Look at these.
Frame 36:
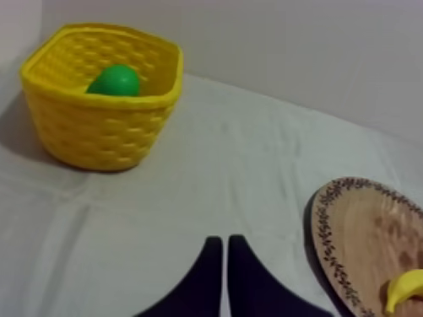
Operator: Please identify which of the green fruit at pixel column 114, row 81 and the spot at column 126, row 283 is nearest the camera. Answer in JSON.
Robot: {"result": "spot at column 126, row 283"}
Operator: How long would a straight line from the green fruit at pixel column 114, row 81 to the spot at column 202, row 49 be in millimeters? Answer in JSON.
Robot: {"result_mm": 263}
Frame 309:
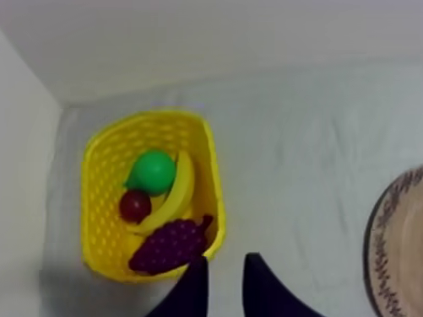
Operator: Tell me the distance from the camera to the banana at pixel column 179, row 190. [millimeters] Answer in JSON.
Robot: {"result_mm": 478}
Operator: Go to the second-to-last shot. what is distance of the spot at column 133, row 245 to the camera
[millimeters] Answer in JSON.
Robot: {"result_mm": 311}
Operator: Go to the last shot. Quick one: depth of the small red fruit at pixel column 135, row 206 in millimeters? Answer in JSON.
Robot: {"result_mm": 472}
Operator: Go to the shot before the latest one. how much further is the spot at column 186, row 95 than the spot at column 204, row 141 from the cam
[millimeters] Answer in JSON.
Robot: {"result_mm": 96}
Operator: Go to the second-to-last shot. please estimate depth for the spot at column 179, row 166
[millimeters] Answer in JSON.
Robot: {"result_mm": 424}
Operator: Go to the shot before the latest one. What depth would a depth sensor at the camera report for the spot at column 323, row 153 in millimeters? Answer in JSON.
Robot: {"result_mm": 533}
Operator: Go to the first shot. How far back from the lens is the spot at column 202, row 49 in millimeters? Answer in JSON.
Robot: {"result_mm": 618}
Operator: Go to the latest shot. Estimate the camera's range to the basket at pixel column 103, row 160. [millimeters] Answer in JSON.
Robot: {"result_mm": 466}
